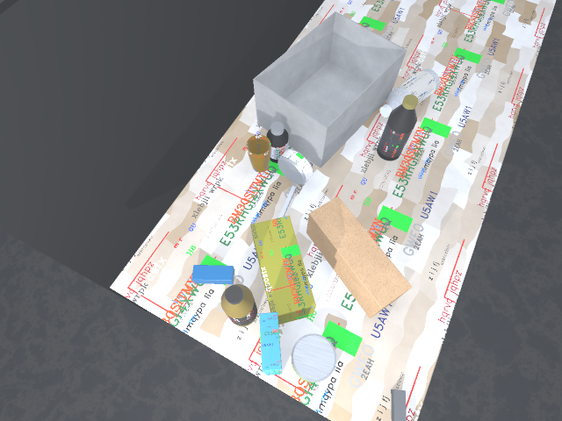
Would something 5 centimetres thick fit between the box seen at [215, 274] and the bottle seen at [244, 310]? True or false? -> False.
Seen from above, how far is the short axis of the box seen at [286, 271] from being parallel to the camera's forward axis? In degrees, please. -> 76 deg.
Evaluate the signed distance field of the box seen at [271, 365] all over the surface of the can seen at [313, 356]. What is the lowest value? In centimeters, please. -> 2 centimetres.
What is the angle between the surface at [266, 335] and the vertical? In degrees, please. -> 90 deg.
